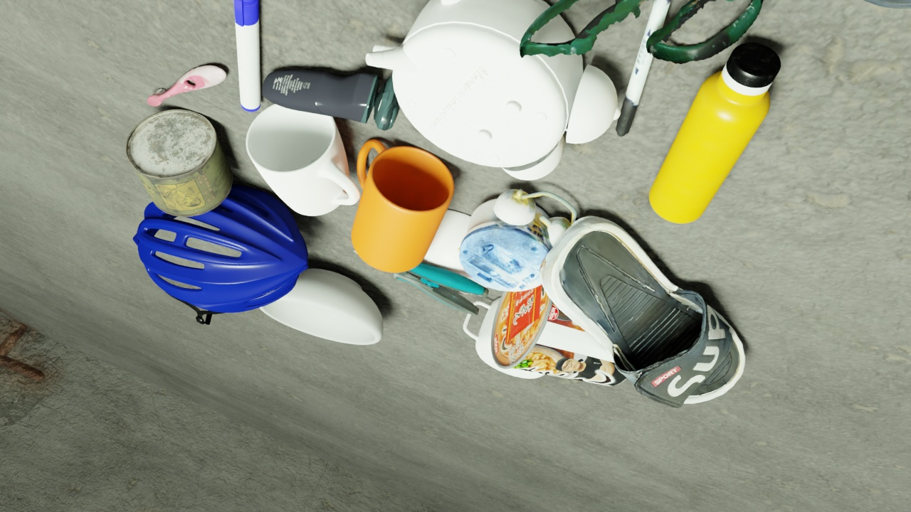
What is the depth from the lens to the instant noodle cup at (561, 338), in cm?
67.4
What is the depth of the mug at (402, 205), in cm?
61.6
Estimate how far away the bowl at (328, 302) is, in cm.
90.5
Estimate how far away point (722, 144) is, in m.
0.414
